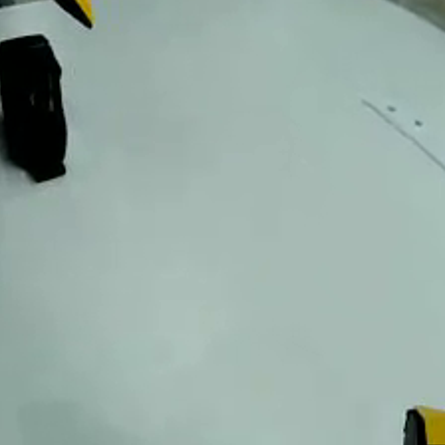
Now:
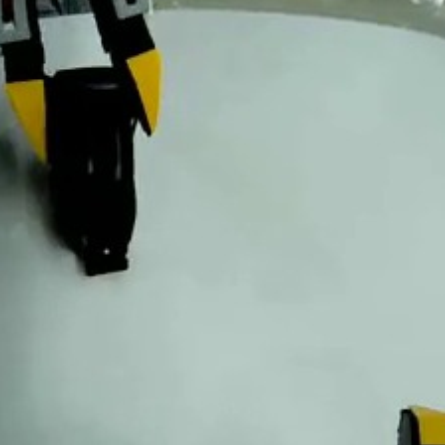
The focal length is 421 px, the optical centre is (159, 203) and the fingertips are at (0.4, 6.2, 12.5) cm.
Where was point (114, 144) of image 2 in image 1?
[47, 83]
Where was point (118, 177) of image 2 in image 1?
[51, 110]
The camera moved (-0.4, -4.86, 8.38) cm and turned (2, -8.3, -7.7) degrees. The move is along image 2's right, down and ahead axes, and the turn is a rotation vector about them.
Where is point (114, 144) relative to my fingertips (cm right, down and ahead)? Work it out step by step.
In image 1: (47, 83)
Lens distortion: too large to triangulate
Depth by eye ≈ 21.1 cm
Right of the camera = (x - centre x) · depth / focal length = (114 - 159) · 21.1 / 421 = -2.3 cm
Down from the camera = (y - centre y) · depth / focal length = (144 - 203) · 21.1 / 421 = -3.0 cm
Offset = (right, down, depth) - fingertips = (-2.3, -3.0, 21.1) - (0.4, 6.2, 12.5) = (-2.7, -9.2, 8.6) cm
Would closing now pinch that exact spot? no
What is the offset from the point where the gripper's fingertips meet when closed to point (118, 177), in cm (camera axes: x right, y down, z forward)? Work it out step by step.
In image 1: (51, 110)
Lens distortion: too large to triangulate
Depth by eye ≈ 21.5 cm
Right of the camera = (x - centre x) · depth / focal length = (118 - 159) · 21.5 / 421 = -2.1 cm
Down from the camera = (y - centre y) · depth / focal length = (177 - 203) · 21.5 / 421 = -1.3 cm
Offset = (right, down, depth) - fingertips = (-2.1, -1.3, 21.5) - (0.4, 6.2, 12.5) = (-2.5, -7.5, 9.0) cm
Would closing now pinch that exact spot? no
